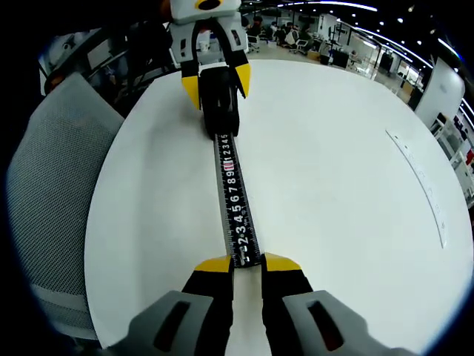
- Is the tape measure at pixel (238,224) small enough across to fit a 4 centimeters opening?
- Yes
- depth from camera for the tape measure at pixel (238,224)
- Around 13 centimeters.
